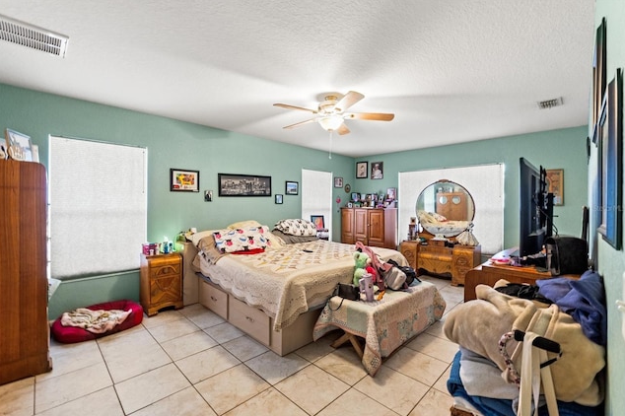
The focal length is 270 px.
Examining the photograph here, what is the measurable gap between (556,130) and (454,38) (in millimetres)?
3323

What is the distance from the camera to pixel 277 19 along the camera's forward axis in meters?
1.71

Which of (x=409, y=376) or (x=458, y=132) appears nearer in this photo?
(x=409, y=376)

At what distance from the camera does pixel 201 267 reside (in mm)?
3531

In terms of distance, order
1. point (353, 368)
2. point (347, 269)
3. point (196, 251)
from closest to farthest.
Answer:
point (353, 368) < point (347, 269) < point (196, 251)

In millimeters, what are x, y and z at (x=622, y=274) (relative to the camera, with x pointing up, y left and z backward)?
(-156, -725, -633)

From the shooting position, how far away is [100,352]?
2474 millimetres

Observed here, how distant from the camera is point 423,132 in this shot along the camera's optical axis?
421 cm

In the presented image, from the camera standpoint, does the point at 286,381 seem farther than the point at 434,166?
No

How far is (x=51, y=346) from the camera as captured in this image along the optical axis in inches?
100

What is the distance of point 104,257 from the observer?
3252 mm

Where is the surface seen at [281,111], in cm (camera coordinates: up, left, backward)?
(119, 38, -336)

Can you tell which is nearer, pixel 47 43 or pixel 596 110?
pixel 596 110

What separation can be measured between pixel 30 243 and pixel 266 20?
2.44 meters

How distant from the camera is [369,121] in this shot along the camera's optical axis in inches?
146

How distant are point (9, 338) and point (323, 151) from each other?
16.6 ft

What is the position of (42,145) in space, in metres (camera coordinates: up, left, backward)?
(0.66, 2.85, -2.86)

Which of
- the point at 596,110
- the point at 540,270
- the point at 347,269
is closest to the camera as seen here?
the point at 596,110

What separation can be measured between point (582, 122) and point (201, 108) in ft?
16.3

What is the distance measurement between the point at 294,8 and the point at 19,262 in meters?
2.70

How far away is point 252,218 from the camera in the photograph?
15.2 ft

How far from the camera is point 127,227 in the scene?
134 inches

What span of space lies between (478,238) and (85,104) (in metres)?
6.00
